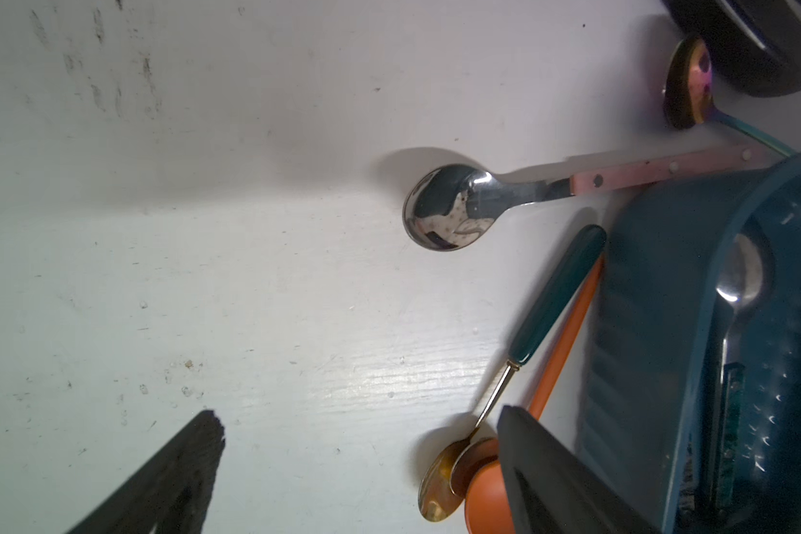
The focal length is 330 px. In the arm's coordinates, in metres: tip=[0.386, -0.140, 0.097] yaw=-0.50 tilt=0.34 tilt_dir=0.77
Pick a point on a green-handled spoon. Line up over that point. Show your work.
Green-handled spoon: pixel (438, 502)
Spot straight below the gripper: (349, 314)
Gap right in the picture ≈ 0.052 m
Gap up in the picture ≈ -0.112 m
Picture right, in the arm's axes = (cos(yaw), sin(yaw)) = (cos(-0.50), sin(-0.50)) = (0.878, -0.479)
Picture up, in the arm's axes = (-sin(yaw), cos(yaw)) = (0.479, 0.878)
Move = gap right × picture right + gap up × picture up = 0.052 × (0.878, -0.479) + (-0.112) × (0.479, 0.878) = (-0.008, -0.123) m
New position = tip + move = (0.386, -0.140) + (-0.008, -0.123) = (0.378, -0.263) m
Length of the move = √((-0.008)² + (-0.123)²) = 0.123 m
Lined up already (within 0.02 m)? 0.123 ≥ 0.02, so no
